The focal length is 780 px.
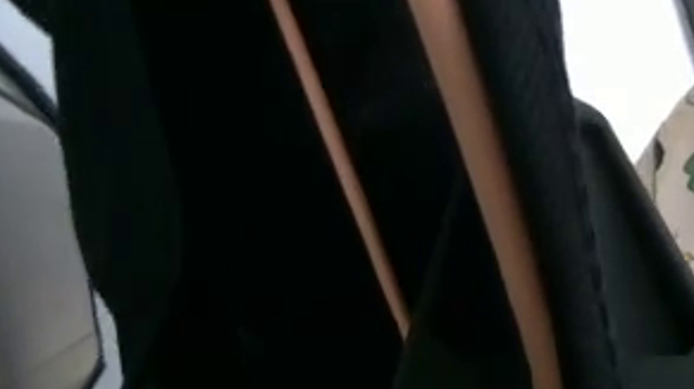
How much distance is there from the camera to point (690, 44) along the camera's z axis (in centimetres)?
129.3

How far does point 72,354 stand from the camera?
81.8cm

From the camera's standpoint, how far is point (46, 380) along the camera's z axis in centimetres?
80.9

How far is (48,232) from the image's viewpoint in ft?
2.742

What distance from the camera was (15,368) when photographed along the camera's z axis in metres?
0.810

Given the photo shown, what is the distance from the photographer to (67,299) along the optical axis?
0.829 metres

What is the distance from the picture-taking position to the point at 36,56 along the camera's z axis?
1.028 meters
